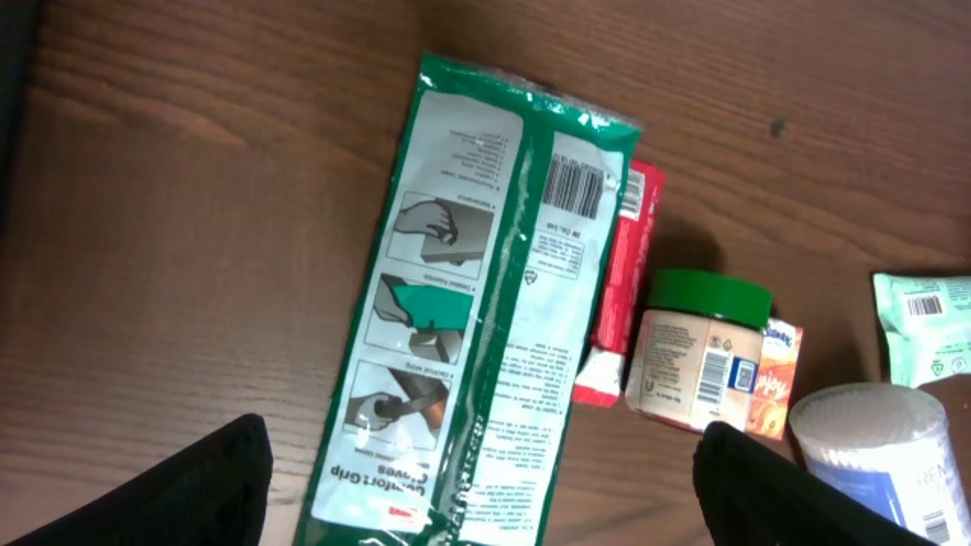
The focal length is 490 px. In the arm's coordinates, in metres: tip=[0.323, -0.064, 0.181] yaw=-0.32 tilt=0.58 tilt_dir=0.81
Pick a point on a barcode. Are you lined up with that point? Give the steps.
Barcode: at (574, 179)
Going straight down, the gripper lands at: (398, 356)
Gap right in the picture ~ 0.099 m
Gap up in the picture ~ 0.101 m
Picture right, in the arm's axes = (cos(yaw), sin(yaw)) = (cos(-0.32), sin(-0.32)) = (0.949, -0.315)
Picture up, in the arm's axes = (-sin(yaw), cos(yaw)) = (0.315, 0.949)
Move = gap right * picture right + gap up * picture up = 0.099 * (0.949, -0.315) + 0.101 * (0.315, 0.949) = (0.126, 0.065) m
Target = tip + move = (0.323, -0.064) + (0.126, 0.065) = (0.449, 0.001) m
Length of the move = sqrt(0.126**2 + 0.065**2) = 0.142 m
Lined up (within 0.02 m)? 0.142 >= 0.02, so no
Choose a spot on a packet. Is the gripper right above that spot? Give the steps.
Packet: at (440, 455)
Going straight down, the gripper lands at: (398, 356)
Gap right in the picture ~ 0.023 m
Gap up in the picture ~ -0.053 m
Picture right, in the arm's axes = (cos(yaw), sin(yaw)) = (cos(-0.32), sin(-0.32)) = (0.949, -0.315)
Picture up, in the arm's axes = (-sin(yaw), cos(yaw)) = (0.315, 0.949)
Move = gap right * picture right + gap up * picture up = 0.023 * (0.949, -0.315) + (-0.053) * (0.315, 0.949) = (0.005, -0.058) m
Target = tip + move = (0.323, -0.064) + (0.005, -0.058) = (0.328, -0.122) m
Length of the move = sqrt(0.005**2 + (-0.058)**2) = 0.058 m
Lined up (within 0.02 m)? 0.058 >= 0.02, so no
